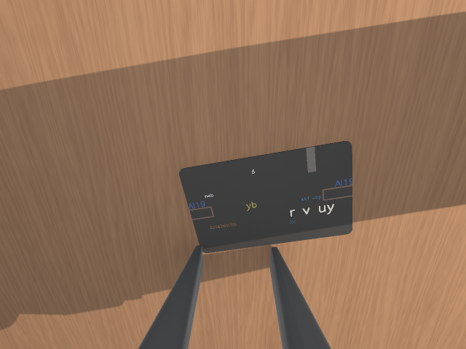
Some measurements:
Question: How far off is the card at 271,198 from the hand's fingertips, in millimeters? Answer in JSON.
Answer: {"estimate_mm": 43}

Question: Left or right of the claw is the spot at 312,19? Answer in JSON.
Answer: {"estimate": "right"}

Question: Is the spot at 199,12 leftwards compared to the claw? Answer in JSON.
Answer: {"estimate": true}

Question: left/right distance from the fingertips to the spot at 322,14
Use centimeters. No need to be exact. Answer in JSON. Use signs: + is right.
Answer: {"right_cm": 3}

